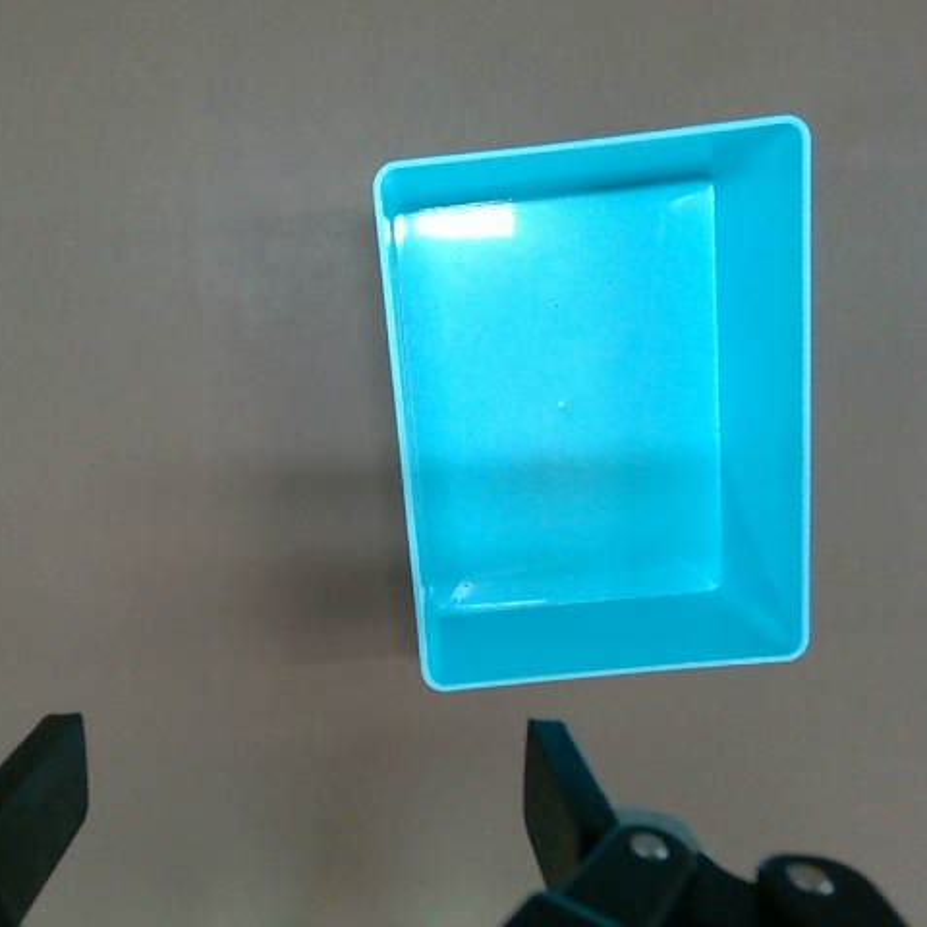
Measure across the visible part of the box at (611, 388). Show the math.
Actual size: about 32.0 cm
Edges: (589, 142), (637, 671)
Size in the image = sqrt((637 - 589)^2 + (671 - 142)^2) = 531 px
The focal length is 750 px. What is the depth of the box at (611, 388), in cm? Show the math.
Depth = focal length * actual size / size in the image = 750 * 32.0 / 531 = 45.2 cm
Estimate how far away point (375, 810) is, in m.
0.59
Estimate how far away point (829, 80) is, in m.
0.49
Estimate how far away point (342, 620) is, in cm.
56.7
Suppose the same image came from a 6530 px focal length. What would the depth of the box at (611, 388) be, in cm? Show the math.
Depth = focal length * actual size / size in the image = 6530 * 32.0 / 531 = 393.5 cm
